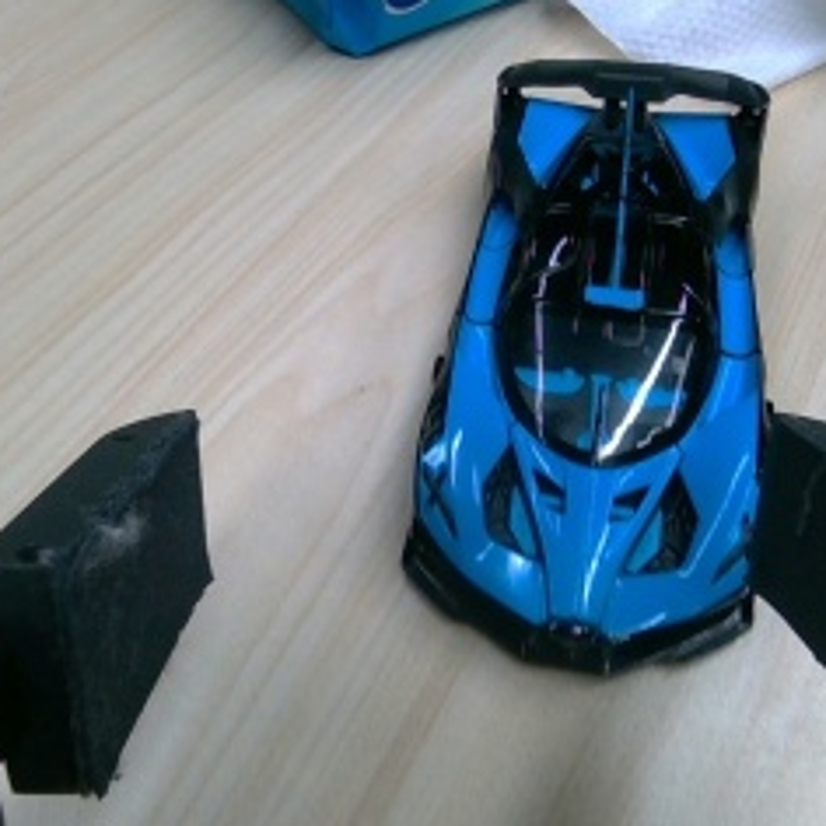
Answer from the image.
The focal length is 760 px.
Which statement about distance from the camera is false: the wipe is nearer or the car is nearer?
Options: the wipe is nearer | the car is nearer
the wipe is nearer
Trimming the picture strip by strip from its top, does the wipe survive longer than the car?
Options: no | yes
no
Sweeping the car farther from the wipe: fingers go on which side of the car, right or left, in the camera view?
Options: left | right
right
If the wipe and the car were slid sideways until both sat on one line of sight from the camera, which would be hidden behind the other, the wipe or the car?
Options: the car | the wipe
the wipe
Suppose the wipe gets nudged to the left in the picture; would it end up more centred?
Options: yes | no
yes
